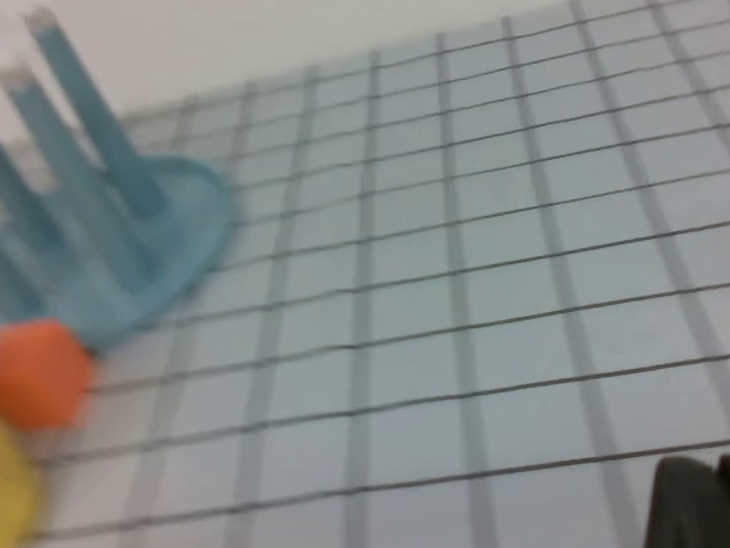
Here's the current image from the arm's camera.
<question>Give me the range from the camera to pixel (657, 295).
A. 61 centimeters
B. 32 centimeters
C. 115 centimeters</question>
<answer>B</answer>
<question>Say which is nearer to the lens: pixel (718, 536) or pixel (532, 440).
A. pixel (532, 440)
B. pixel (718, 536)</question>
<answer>B</answer>
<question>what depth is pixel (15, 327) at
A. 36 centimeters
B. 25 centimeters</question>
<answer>A</answer>
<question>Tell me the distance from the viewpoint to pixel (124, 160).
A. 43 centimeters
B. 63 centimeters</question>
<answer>A</answer>
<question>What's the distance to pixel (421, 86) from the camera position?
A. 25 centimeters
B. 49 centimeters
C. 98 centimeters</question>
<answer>B</answer>
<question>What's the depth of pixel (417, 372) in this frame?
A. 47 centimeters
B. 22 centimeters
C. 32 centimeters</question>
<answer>C</answer>
